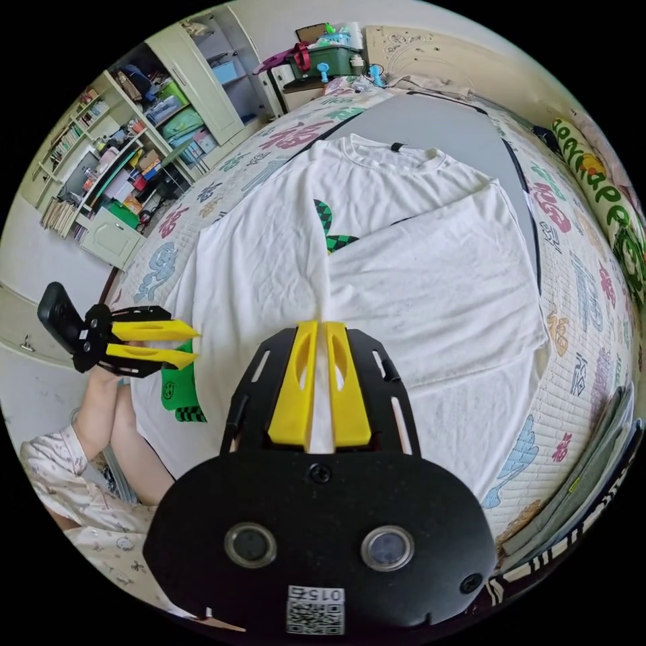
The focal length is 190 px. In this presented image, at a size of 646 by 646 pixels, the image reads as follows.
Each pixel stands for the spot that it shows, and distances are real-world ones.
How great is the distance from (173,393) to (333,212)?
2.067ft

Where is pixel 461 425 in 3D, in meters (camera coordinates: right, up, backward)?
(0.261, -0.181, -0.277)

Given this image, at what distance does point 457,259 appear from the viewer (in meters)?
0.340

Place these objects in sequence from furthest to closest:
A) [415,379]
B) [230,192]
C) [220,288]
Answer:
[230,192], [220,288], [415,379]

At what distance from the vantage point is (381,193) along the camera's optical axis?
44.5cm

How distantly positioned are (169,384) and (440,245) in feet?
2.394

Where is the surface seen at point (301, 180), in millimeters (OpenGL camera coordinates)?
(-71, 499, -524)

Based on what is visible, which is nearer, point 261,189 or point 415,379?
point 415,379

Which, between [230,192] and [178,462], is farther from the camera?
[230,192]

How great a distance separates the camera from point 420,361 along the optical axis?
320mm

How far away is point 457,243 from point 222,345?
1.917 ft

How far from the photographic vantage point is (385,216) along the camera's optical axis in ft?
1.380

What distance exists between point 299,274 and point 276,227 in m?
0.197

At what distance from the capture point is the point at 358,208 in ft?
1.462

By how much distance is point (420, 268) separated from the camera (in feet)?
1.160

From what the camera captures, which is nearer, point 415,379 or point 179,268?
point 415,379

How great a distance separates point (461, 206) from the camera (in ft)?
1.170

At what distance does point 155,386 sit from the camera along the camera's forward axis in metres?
0.466

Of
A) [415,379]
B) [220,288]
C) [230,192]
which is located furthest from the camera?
[230,192]

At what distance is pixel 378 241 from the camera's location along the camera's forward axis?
15.15 inches

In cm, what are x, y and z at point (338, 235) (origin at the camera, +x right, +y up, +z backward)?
(3.9, 23.2, -43.6)

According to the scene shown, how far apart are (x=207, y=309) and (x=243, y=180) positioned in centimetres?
67.9

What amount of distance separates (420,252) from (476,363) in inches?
10.05
